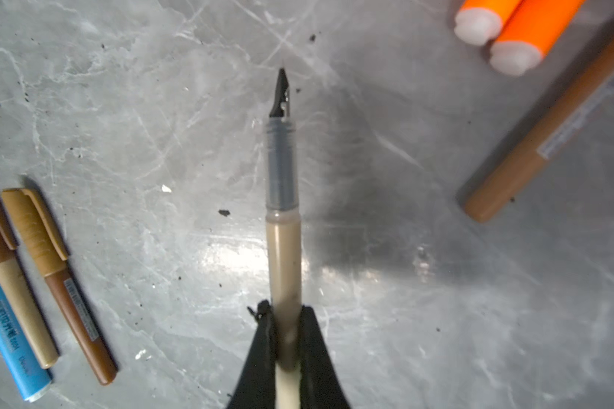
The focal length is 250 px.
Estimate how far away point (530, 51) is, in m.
0.084
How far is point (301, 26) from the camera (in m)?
0.111
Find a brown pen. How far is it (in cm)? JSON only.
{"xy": [25, 207], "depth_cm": 15.7}
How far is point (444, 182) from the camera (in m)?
0.109
